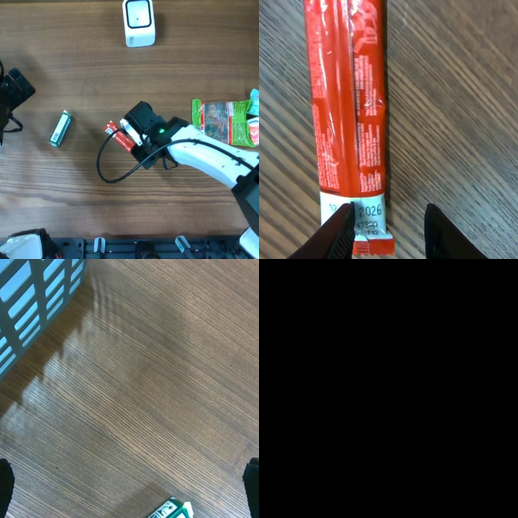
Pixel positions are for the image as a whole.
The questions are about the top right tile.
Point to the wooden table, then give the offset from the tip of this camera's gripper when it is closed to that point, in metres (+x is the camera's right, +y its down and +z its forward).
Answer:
(507, 108), offset (0.050, -0.044, 0.004)

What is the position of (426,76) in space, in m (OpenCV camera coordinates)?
(0.016, -0.022, 0.097)

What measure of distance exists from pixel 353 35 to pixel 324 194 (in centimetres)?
6.6

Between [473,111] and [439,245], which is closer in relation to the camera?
[439,245]

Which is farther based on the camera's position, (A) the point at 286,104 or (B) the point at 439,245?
(A) the point at 286,104

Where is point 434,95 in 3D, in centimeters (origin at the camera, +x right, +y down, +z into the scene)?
(1.9, -1.4, 9.9)

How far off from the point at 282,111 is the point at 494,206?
0.10 metres

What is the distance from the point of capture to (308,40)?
8.8 centimetres

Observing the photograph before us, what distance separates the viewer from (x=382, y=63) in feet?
0.30

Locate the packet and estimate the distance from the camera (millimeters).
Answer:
(344, 108), 90 millimeters

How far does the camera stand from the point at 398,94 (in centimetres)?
9.9

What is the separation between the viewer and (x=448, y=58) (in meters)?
0.10

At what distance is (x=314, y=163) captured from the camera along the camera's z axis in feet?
0.35

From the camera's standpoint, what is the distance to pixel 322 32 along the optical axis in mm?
85

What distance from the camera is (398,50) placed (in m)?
0.10

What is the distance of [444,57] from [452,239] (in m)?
0.07

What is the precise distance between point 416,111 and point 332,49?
0.04m

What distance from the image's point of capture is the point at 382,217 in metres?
0.10
